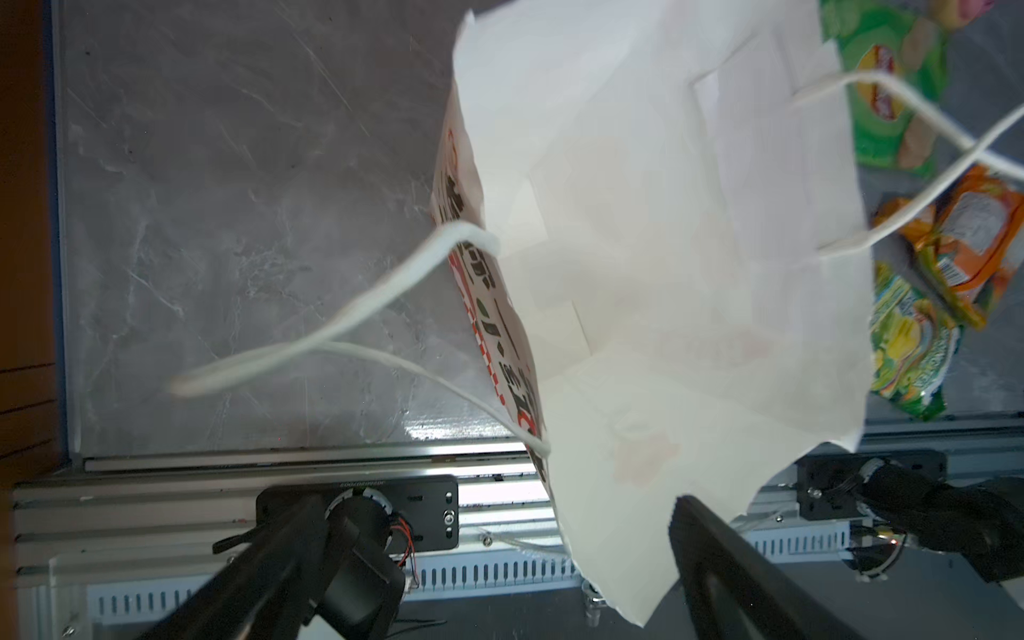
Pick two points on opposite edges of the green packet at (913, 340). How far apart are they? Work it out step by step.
True span ≈ 13.8 cm
Edge pixels: (908, 412), (918, 290)
Span in the image = √((918 - 908)² + (412 - 290)²) = 122 px
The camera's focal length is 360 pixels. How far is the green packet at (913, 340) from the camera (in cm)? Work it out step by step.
Distance = focal length × true span / span in the image = 360 × 13.8 / 122 = 40.7 cm
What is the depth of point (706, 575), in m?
0.081
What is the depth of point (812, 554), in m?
0.437
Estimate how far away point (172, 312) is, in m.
0.349
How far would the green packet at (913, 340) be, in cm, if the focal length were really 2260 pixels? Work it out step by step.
Distance = focal length × true span / span in the image = 2260 × 13.8 / 122 = 255.6 cm
